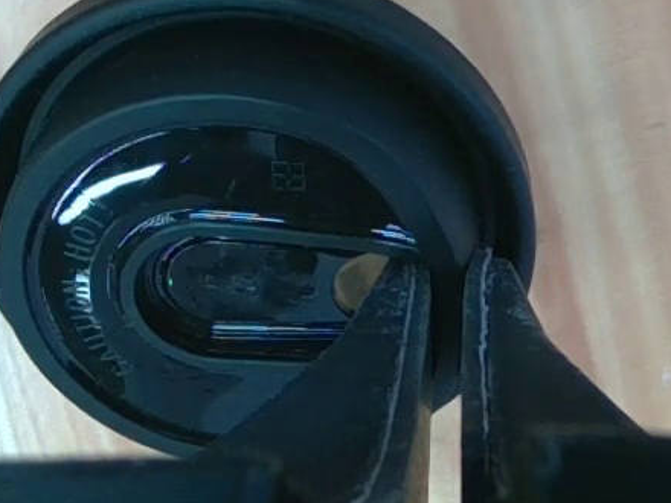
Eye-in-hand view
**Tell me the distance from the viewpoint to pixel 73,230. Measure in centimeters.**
14.3 centimeters.

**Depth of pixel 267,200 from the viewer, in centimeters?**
14.1 centimeters.

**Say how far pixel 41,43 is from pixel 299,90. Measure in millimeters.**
38 millimeters.

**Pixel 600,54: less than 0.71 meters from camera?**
Yes.

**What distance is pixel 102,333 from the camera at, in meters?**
0.154 meters.

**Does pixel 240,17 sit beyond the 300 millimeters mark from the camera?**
No.

